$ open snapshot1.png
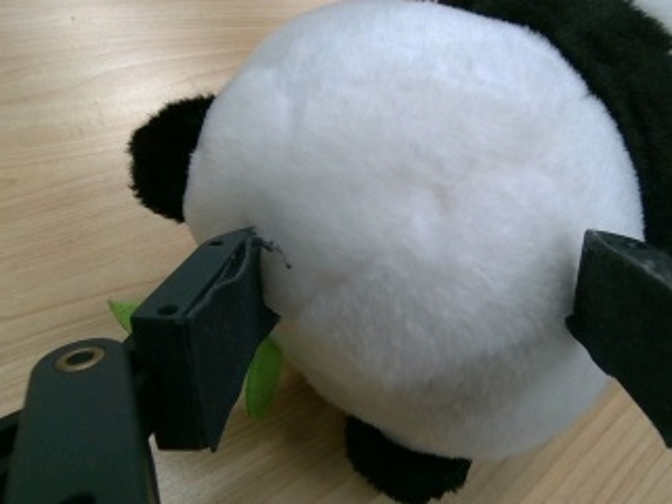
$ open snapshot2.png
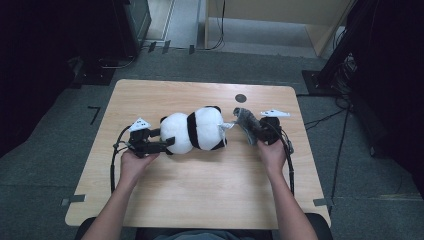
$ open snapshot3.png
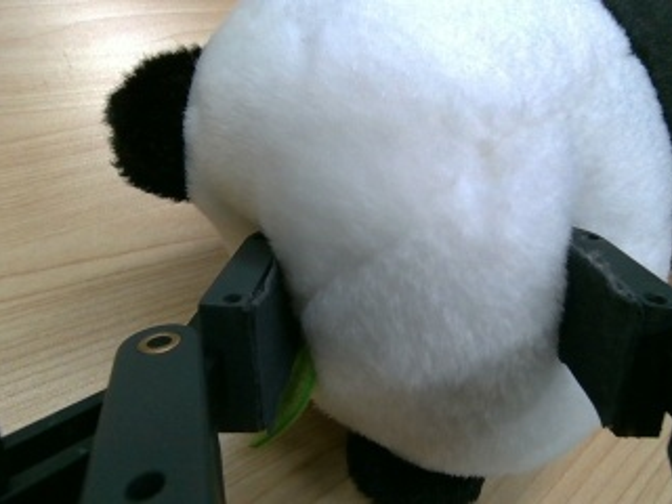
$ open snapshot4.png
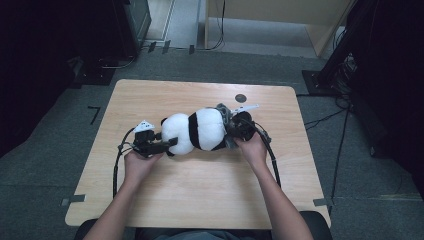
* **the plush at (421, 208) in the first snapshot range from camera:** 10.4 cm.
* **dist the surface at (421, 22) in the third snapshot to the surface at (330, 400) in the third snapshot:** 7.8 cm.
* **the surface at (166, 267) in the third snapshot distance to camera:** 15.6 cm.
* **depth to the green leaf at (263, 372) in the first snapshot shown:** 15.1 cm.
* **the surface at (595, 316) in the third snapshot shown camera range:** 7.2 cm.
